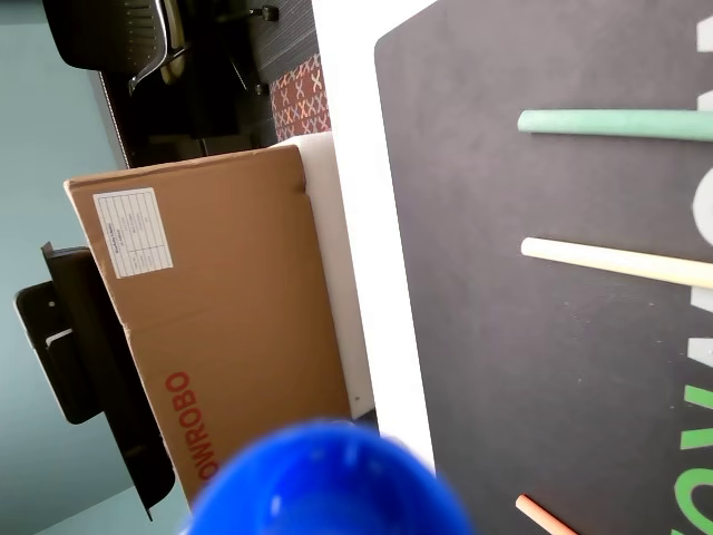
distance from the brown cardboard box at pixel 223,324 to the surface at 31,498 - 107.3 inches
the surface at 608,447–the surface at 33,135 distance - 92.8 inches
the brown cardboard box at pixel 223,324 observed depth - 16.7 inches
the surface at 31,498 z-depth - 84.9 inches
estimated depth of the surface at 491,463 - 11.4 inches
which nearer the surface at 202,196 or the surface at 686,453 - the surface at 686,453
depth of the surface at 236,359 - 17.3 inches
